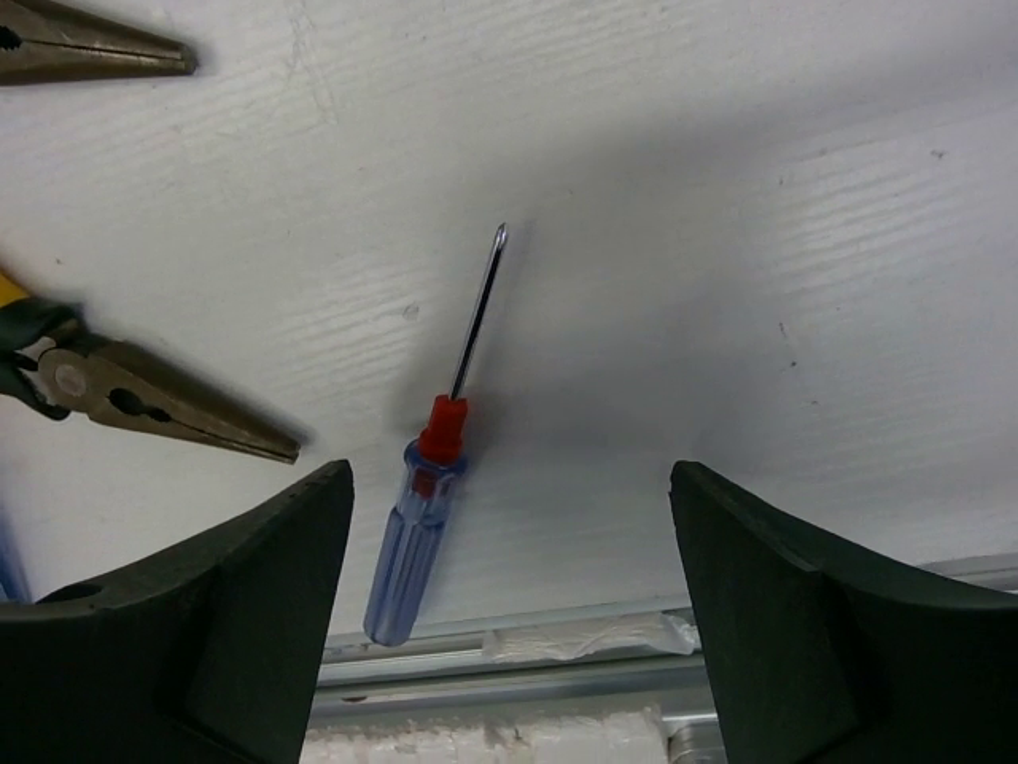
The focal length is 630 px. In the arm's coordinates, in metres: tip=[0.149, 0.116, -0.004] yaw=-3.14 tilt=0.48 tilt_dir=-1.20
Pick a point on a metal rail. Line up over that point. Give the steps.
Metal rail: pixel (525, 661)
Going straight down, the gripper lands at: (518, 457)
Offset right in the picture ~ 0.002 m
Offset up in the picture ~ -0.075 m
Picture right, in the arm's axes = (cos(yaw), sin(yaw)) = (cos(-3.14), sin(-3.14)) = (-1.000, -0.002)
Picture up, in the arm's axes = (-sin(yaw), cos(yaw)) = (0.002, -1.000)
Move = offset right * picture right + offset up * picture up = 0.002 * (-1.000, -0.002) + (-0.075) * (0.002, -1.000) = (-0.002, 0.075) m
Goal = tip + move = (0.149, 0.116) + (-0.002, 0.075) = (0.147, 0.191) m
Distance to move = sqrt((-0.002)**2 + 0.075**2) = 0.075 m
Lined up before the move (within 0.02 m)? 0.075 >= 0.02, so no
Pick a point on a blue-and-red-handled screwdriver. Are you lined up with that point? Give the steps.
Blue-and-red-handled screwdriver: pixel (417, 534)
Going straight down, the gripper lands at: (518, 457)
Offset right in the picture ~ -0.024 m
Offset up in the picture ~ -0.019 m
Picture right, in the arm's axes = (cos(yaw), sin(yaw)) = (cos(-3.14), sin(-3.14)) = (-1.000, -0.002)
Picture up, in the arm's axes = (-sin(yaw), cos(yaw)) = (0.002, -1.000)
Move = offset right * picture right + offset up * picture up = -0.024 * (-1.000, -0.002) + (-0.019) * (0.002, -1.000) = (0.024, 0.019) m
Goal = tip + move = (0.149, 0.116) + (0.024, 0.019) = (0.173, 0.135) m
Distance to move = sqrt(0.024**2 + 0.019**2) = 0.031 m
Lined up (within 0.02 m)? 0.031 >= 0.02, so no
